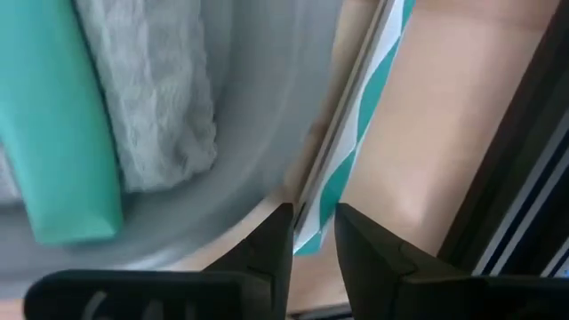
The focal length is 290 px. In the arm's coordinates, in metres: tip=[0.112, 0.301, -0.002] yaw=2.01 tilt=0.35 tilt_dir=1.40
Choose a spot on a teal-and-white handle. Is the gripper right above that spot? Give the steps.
Teal-and-white handle: at (342, 169)
Spot straight below the gripper: (311, 207)
Offset right in the image ≈ 0.012 m
Offset up in the image ≈ 0.014 m
Image right, in the arm's axes = (cos(yaw), sin(yaw)) = (cos(2.01), sin(2.01)) = (-0.425, 0.905)
Image up, in the arm's axes = (-sin(yaw), cos(yaw)) = (-0.905, -0.425)
Move = offset right × image right + offset up × image up = 0.012 × (-0.425, 0.905) + 0.014 × (-0.905, -0.425) = (-0.018, 0.005) m
Target = tip + move = (0.112, 0.301) + (-0.018, 0.005) = (0.094, 0.306) m
Length of the move = √((-0.018)² + 0.005²) = 0.019 m
Lined up (within 0.02 m)? 0.019 < 0.02, so yes
